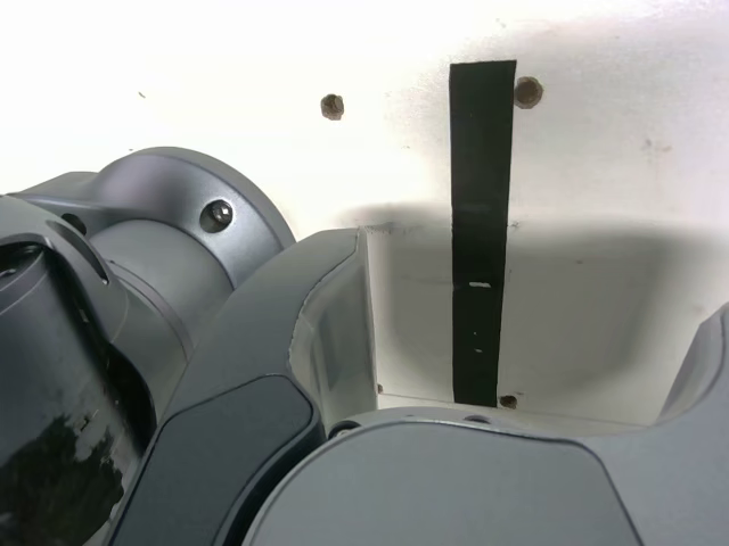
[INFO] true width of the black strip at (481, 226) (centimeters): 1.9
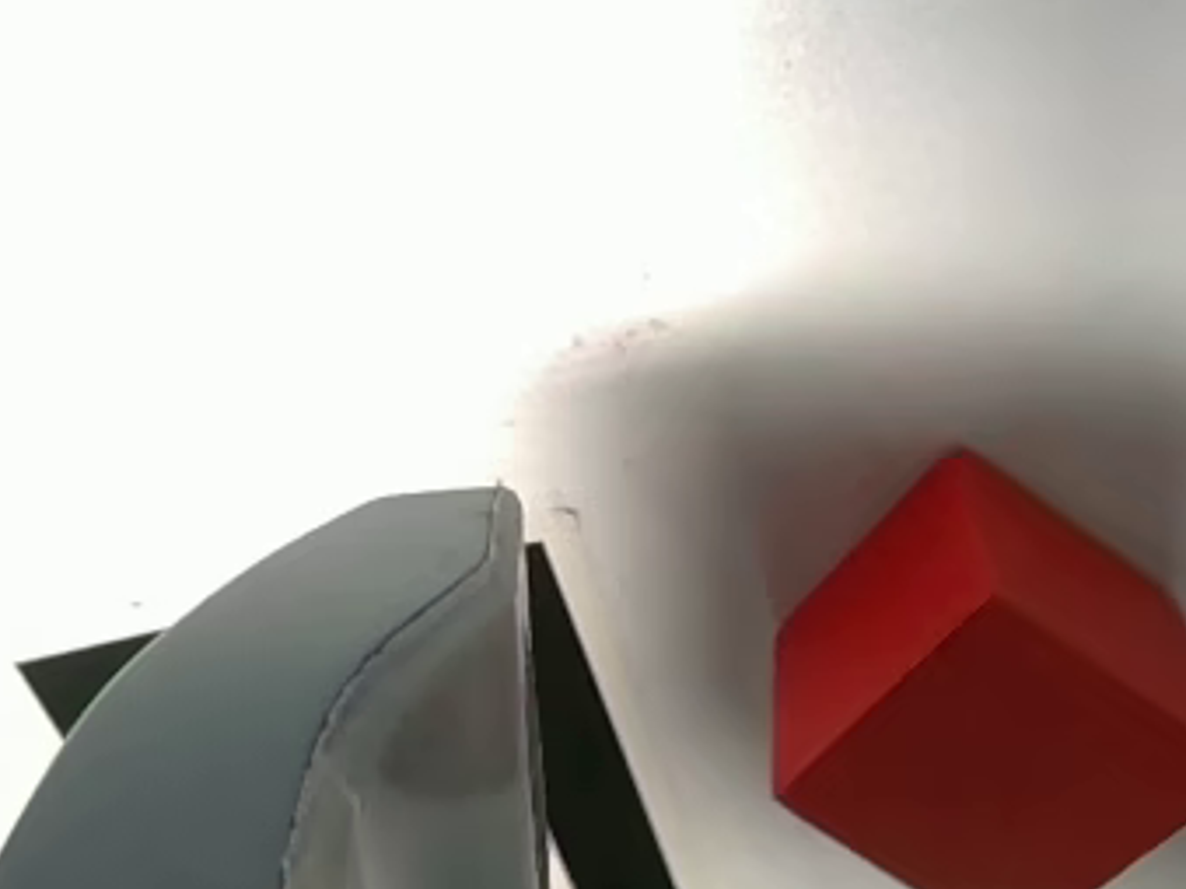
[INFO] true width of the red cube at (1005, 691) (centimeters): 5.4
